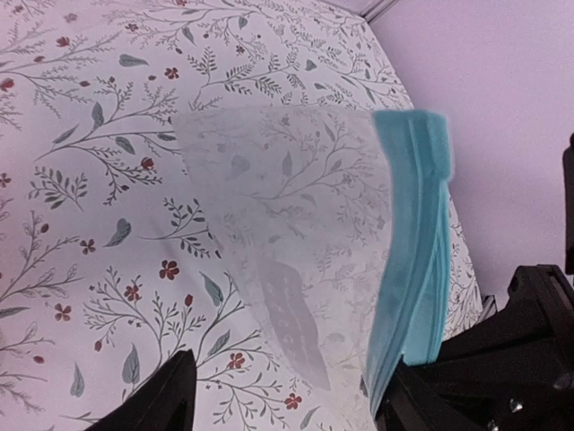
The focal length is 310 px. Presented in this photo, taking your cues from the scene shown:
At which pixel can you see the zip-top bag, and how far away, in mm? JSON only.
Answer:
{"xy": [287, 233], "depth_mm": 305}

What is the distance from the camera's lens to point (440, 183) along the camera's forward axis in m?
0.064

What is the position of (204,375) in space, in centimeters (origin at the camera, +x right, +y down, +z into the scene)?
(-6.5, 13.4, 22.0)

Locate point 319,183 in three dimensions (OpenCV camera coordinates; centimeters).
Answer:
(4.1, -3.2, 35.0)

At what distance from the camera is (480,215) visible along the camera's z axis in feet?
1.838

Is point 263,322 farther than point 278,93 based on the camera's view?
No

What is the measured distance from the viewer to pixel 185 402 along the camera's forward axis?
0.082 m

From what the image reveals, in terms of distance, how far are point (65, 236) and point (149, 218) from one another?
2.84 inches

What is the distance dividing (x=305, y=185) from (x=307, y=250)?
74 mm

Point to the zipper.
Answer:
(413, 260)

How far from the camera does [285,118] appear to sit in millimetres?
354

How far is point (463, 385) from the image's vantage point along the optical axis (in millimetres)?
86

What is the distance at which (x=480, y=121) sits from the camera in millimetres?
523

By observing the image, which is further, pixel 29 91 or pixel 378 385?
pixel 29 91

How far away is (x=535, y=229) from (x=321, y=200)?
0.487 meters

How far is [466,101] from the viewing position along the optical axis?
0.536 metres

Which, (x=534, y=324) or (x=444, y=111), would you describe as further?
(x=444, y=111)

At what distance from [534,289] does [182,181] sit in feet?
0.864

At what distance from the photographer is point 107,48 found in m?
0.248
